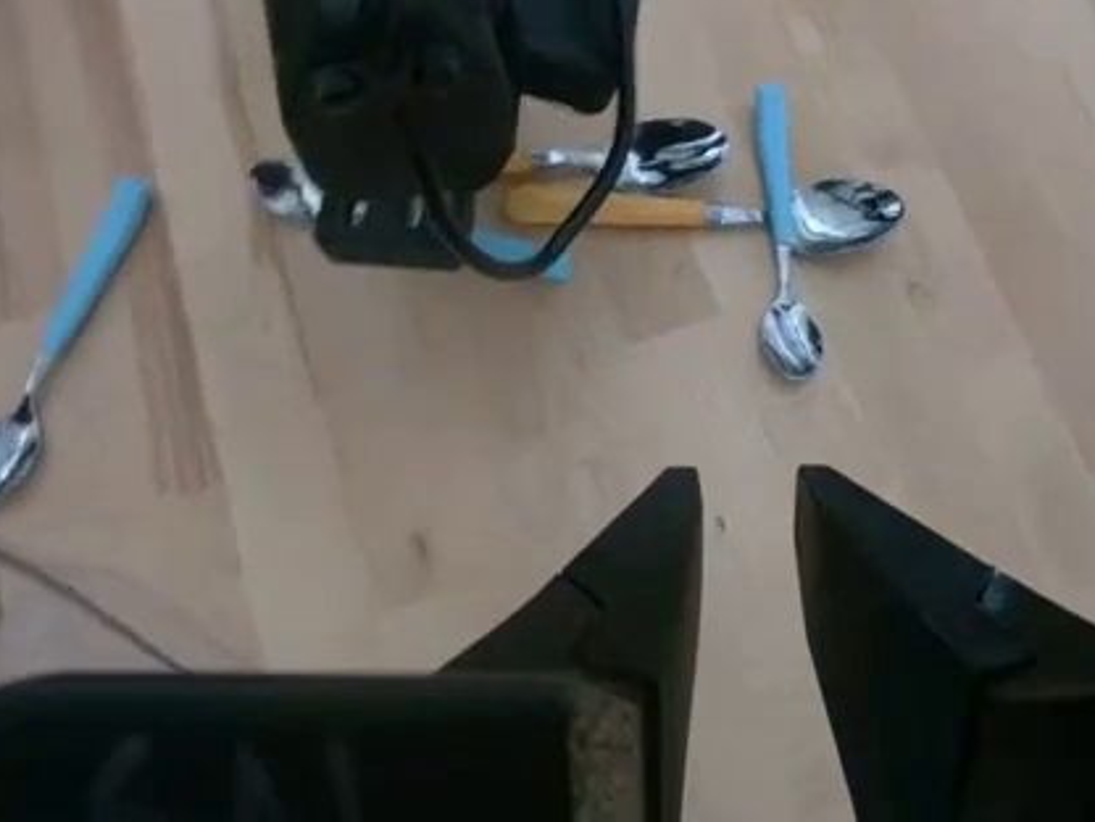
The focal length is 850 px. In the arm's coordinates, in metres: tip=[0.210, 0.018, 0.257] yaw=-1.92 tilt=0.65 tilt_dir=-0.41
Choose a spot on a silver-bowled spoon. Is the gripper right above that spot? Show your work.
Silver-bowled spoon: at (790, 333)
Where the gripper would land: (653, 577)
Error right in the picture ≈ 0.063 m
Error up in the picture ≈ 0.110 m
Picture right, in the arm's axes = (cos(yaw), sin(yaw)) = (cos(-1.92), sin(-1.92)) = (-0.342, -0.940)
Picture up, in the arm's axes = (-sin(yaw), cos(yaw)) = (0.940, -0.342)
Move = error right · picture right + error up · picture up = 0.063 · (-0.342, -0.940) + 0.110 · (0.940, -0.342) = (0.082, -0.097) m
Goal = tip + move = (0.210, 0.018) + (0.082, -0.097) = (0.292, -0.079) m
Length of the move = √(0.082² + (-0.097)²) = 0.127 m
Lined up (within 0.02 m)? 0.127 ≥ 0.02, so no
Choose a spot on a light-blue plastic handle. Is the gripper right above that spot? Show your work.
Light-blue plastic handle: at (772, 93)
Where the gripper would land: (653, 577)
Error right in the picture ≈ 0.059 m
Error up in the picture ≈ 0.242 m
Picture right, in the arm's axes = (cos(yaw), sin(yaw)) = (cos(-1.92), sin(-1.92)) = (-0.342, -0.940)
Picture up, in the arm's axes = (-sin(yaw), cos(yaw)) = (0.940, -0.342)
Move = error right · picture right + error up · picture up = 0.059 · (-0.342, -0.940) + 0.242 · (0.940, -0.342) = (0.207, -0.138) m
Goal = tip + move = (0.210, 0.018) + (0.207, -0.138) = (0.417, -0.120) m
Length of the move = √(0.207² + (-0.138)²) = 0.249 m
Lined up (within 0.02 m)? 0.249 ≥ 0.02, so no
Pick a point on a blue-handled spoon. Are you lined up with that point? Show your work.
Blue-handled spoon: at (1, 454)
Where the gripper would land: (653, 577)
Error right in the picture ≈ -0.274 m
Error up in the picture ≈ 0.046 m
Picture right, in the arm's axes = (cos(yaw), sin(yaw)) = (cos(-1.92), sin(-1.92)) = (-0.342, -0.940)
Picture up, in the arm's axes = (-sin(yaw), cos(yaw)) = (0.940, -0.342)
Move = error right · picture right + error up · picture up = -0.274 · (-0.342, -0.940) + 0.046 · (0.940, -0.342) = (0.137, 0.242) m
Goal = tip + move = (0.210, 0.018) + (0.137, 0.242) = (0.347, 0.260) m
Length of the move = √(0.137² + 0.242²) = 0.278 m
Lined up (within 0.02 m)? 0.278 ≥ 0.02, so no
